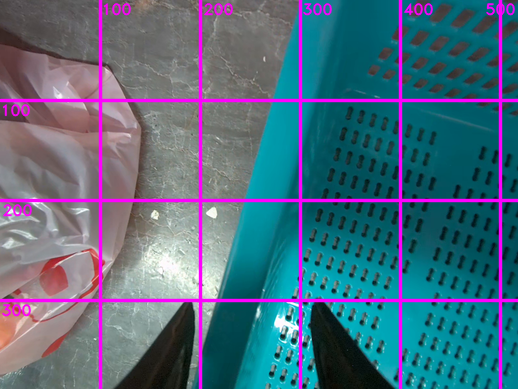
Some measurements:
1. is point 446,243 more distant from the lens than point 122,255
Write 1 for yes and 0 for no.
0
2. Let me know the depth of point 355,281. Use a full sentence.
In camera coordinates, point 355,281 has a depth of 6.2 inches.
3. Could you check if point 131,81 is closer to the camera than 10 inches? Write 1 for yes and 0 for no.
1
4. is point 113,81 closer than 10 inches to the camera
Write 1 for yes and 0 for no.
1
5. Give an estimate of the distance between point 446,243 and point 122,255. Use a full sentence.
The real-world distance between point 446,243 and point 122,255 is approximately 9.8 inches.
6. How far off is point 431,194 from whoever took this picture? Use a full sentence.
The distance from the camera to point 431,194 is 6.1 inches.
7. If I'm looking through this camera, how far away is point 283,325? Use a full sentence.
In camera coordinates, point 283,325 has a depth of 6.3 inches.
